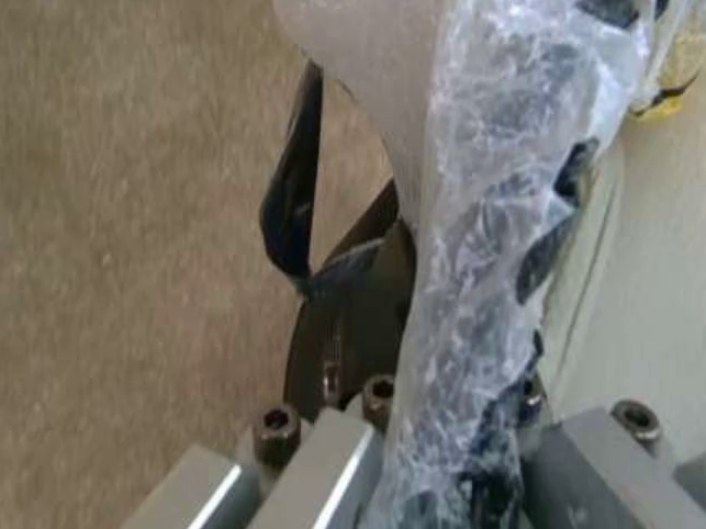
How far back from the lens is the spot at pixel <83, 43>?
Maybe 17.8 inches.
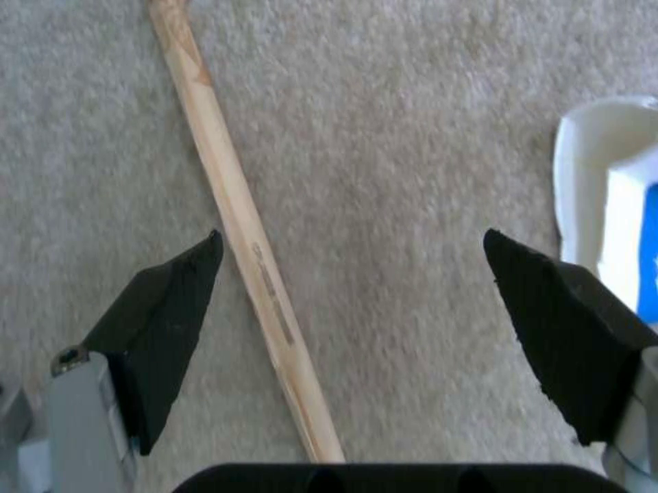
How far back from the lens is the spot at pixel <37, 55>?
Maybe 5.7 inches.
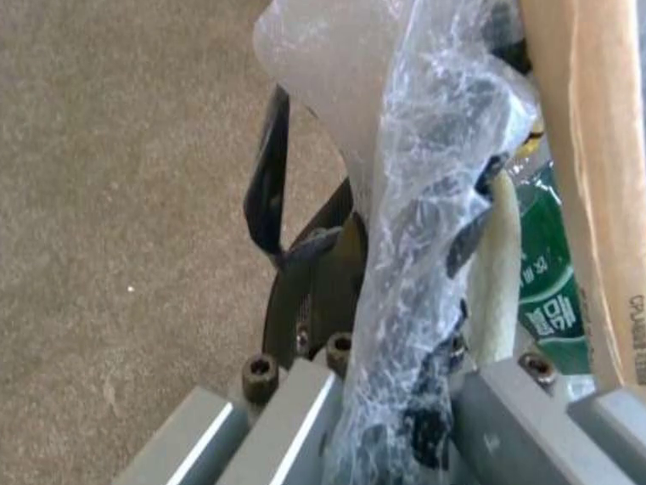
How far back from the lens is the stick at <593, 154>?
Maybe 3.6 inches.
